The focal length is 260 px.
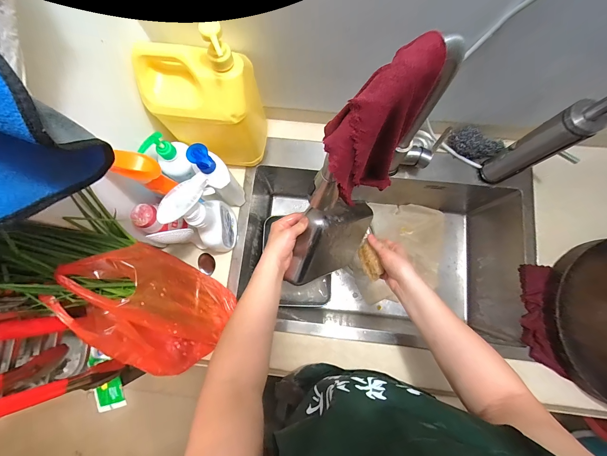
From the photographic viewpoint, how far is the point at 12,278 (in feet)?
1.10

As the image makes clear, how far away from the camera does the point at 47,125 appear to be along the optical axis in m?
0.20

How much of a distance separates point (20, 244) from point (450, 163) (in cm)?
78.9

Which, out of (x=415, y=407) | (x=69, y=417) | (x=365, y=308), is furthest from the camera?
(x=69, y=417)

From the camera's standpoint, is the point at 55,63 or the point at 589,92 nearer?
the point at 55,63

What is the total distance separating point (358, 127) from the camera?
268mm

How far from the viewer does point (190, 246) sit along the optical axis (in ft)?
2.04

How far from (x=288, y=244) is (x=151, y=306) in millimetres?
240

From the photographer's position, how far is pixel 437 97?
14.80 inches

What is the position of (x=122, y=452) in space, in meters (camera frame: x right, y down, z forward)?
(-0.910, 1.128, 1.323)

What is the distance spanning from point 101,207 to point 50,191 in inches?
7.59

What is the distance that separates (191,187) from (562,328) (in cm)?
73.8

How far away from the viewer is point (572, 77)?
1.475 feet

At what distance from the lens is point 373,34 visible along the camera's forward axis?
62.5 cm

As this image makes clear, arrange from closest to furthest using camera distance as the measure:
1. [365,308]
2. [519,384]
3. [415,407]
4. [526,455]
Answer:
[526,455] → [415,407] → [519,384] → [365,308]

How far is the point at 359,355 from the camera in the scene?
1.816ft

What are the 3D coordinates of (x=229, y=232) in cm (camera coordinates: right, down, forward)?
(-16.3, 1.1, 57.6)

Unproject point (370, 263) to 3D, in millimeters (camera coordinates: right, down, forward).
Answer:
(134, 70, 526)

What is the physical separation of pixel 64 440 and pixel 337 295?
1.53m

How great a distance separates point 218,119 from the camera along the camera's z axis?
1.441ft

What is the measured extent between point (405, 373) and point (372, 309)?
0.24 metres

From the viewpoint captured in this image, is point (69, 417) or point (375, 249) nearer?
point (375, 249)

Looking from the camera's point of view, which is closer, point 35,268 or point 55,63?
point 55,63
